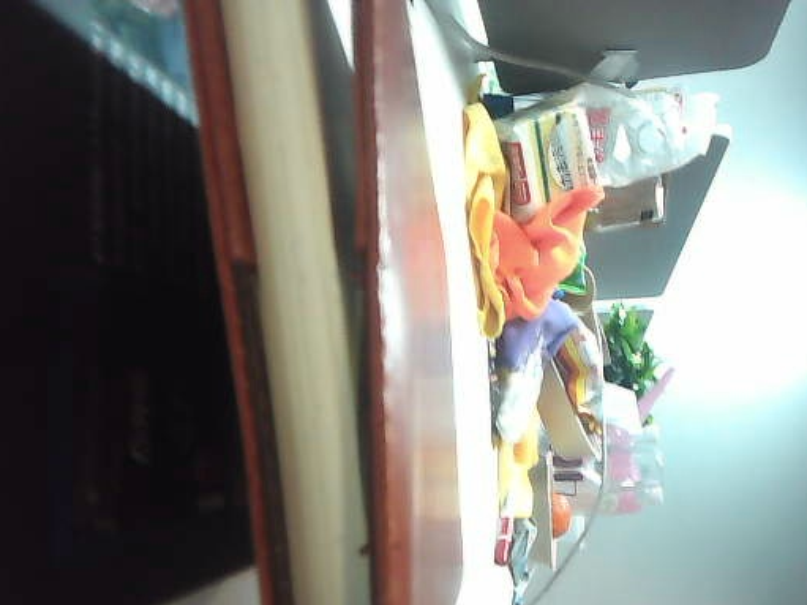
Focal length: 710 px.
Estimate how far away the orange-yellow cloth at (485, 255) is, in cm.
76.0
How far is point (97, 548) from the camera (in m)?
0.139
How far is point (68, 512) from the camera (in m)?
0.132
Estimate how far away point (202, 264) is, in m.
0.181
